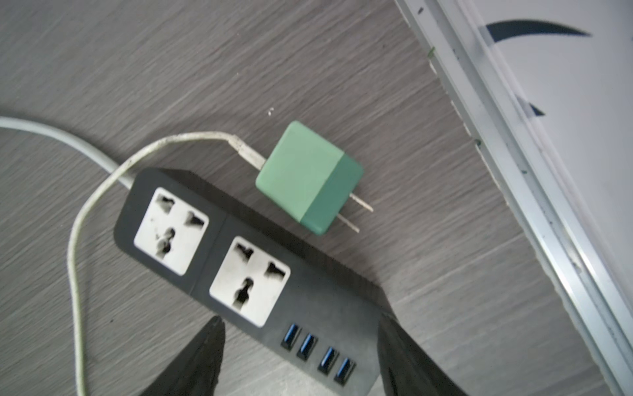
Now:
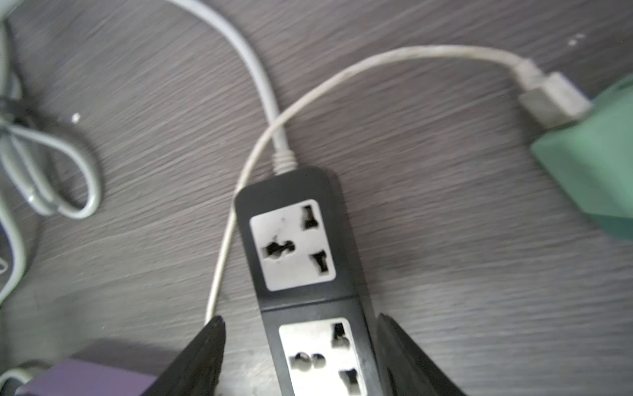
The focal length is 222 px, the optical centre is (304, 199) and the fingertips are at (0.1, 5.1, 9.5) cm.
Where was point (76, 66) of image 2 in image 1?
out of view
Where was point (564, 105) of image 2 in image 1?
[252, 162]
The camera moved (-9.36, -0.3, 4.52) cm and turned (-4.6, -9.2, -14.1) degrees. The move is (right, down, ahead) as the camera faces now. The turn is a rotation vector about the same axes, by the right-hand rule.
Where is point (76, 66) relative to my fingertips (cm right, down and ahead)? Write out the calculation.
Match in image 1: out of view, so can't triangulate
Depth ≈ 17.2 cm
Right of the camera ≈ -17.7 cm
Down from the camera ≈ -9.7 cm
Offset = (right, down, depth) - fingertips = (-17.7, -9.7, 17.2) - (0.1, 5.1, 9.5) = (-17.8, -14.8, 7.7) cm
Is that point where the fingertips would close? no
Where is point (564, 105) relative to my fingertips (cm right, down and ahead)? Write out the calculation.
Match in image 1: (252, 162)
Lens distortion: small
Corrected for the turn = (252, 162) rotated by (4.6, 9.2, 14.1) degrees = (300, 137)
Disparity in x = 300 - 564 = -264 px
Pixels from centre = 300 - 304 = -4 px
Depth = (focal length × move right - pixels from centre × move ahead) / disparity = (222 × (-9.36) - (-4) × 4.52) / (-264) = (-2077.92 - (-18.08)) / (-264) = -2059.84 / (-264) = 7.8 cm
Right of the camera ≈ 9.2 cm
Down from the camera ≈ -3.1 cm
Offset = (right, down, depth) - fingertips = (9.2, -3.1, 7.8) - (0.1, 5.1, 9.5) = (9.1, -8.2, -1.7) cm
Is that point where the fingertips would close? no
